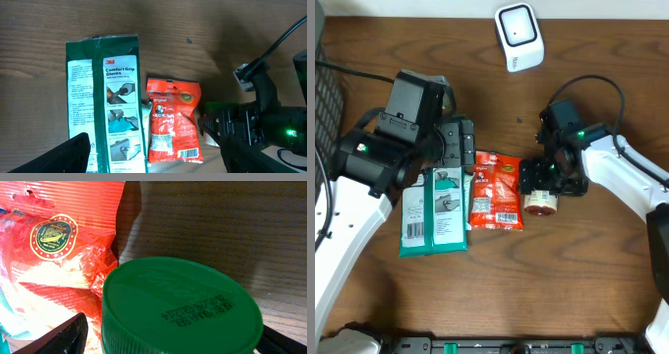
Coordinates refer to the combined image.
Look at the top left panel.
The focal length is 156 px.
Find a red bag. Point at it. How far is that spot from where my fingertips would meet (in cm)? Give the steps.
Where the fingertips would meet: pixel (153, 142), depth ≈ 9.5 cm
Red bag: pixel (173, 119), depth ≈ 29.2 cm
Forward = object depth - fingertip depth = 29.2 - 9.5 = 19.7 cm
Right of the fingertips ≈ 3.6 cm
Down from the fingertips ≈ 2.8 cm
Total distance = √(forward² + right² + down²) = √(19.7² + 3.6² + 2.8²) = 20.2 cm
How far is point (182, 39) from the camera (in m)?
0.35
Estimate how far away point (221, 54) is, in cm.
36.5
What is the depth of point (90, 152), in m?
0.26
